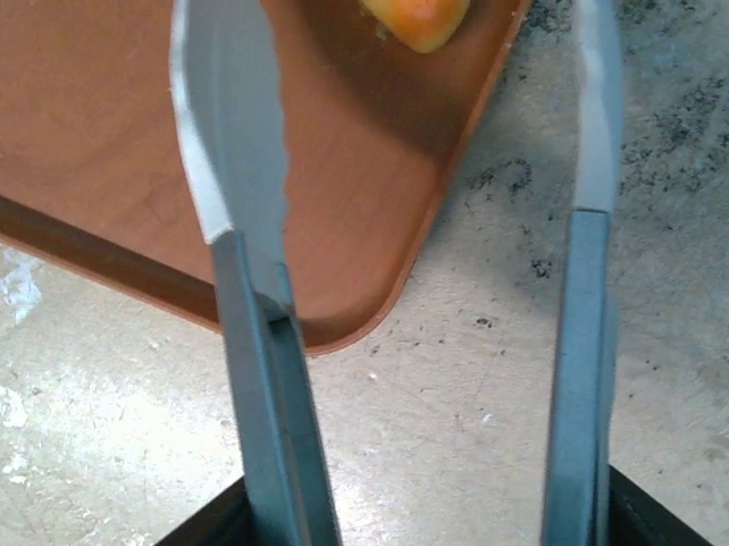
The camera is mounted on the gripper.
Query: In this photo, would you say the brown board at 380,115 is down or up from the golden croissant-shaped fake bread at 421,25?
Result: Down
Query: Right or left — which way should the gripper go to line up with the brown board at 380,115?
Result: Left
